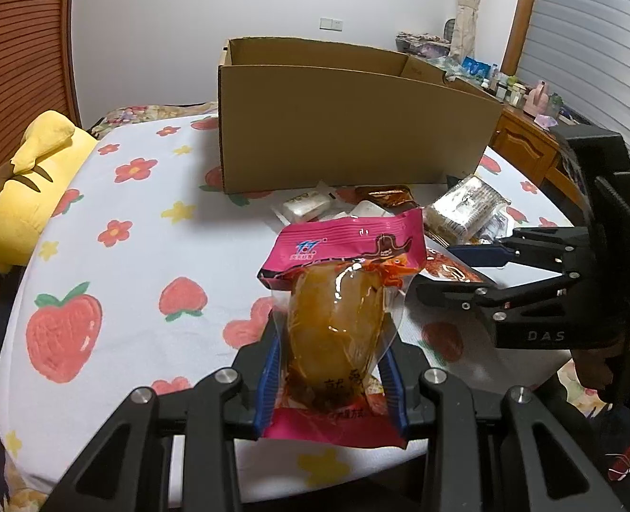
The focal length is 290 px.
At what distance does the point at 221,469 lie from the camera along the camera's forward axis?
4.7 cm

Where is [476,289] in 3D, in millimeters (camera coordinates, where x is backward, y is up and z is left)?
(-155, -21, -96)

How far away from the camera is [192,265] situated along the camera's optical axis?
8.01 inches

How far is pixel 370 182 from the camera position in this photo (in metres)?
0.30

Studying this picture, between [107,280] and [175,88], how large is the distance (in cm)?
205.5

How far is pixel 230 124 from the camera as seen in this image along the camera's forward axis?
0.691ft

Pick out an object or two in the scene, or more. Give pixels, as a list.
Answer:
- pink-topped clear snack pack [339,310]

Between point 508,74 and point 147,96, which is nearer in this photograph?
point 508,74

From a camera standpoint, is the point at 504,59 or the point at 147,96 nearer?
the point at 504,59

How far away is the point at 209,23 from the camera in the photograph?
1370 millimetres

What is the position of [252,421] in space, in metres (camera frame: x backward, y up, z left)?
(-0.067, -0.044, 0.017)

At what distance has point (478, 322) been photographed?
0.19 metres

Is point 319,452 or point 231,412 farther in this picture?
point 319,452

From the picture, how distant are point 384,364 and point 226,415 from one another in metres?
0.05

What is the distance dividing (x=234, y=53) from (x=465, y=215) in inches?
14.78

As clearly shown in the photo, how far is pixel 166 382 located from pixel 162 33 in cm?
213.2

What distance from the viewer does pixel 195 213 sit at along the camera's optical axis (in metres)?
0.24

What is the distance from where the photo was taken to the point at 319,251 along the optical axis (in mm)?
132
